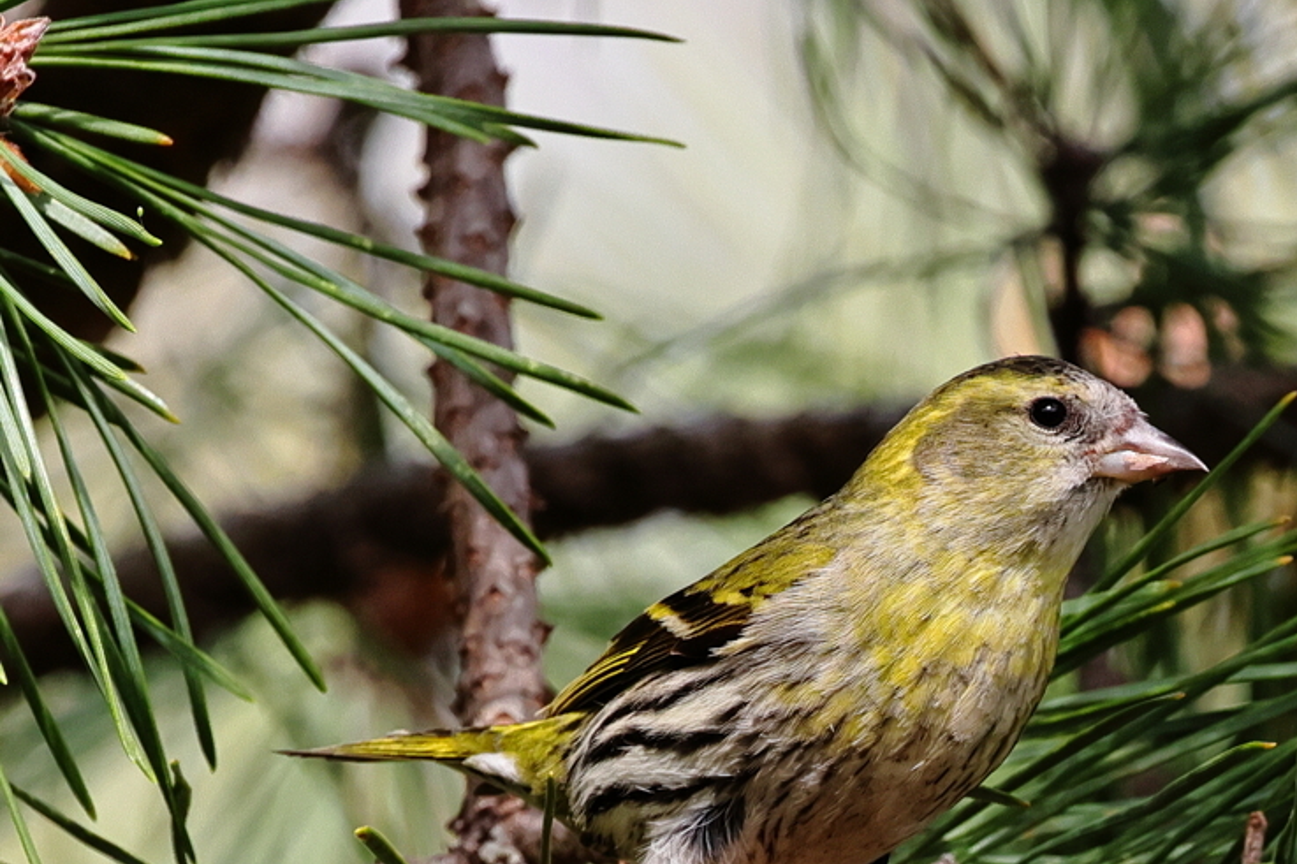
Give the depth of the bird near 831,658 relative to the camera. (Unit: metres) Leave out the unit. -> 0.307
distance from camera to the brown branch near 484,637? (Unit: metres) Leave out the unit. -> 0.312
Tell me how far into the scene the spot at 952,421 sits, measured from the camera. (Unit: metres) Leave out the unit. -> 0.348
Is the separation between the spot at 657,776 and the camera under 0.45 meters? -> yes
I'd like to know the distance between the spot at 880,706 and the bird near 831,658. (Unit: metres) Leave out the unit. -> 0.012
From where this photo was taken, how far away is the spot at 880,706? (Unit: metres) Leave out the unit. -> 0.299
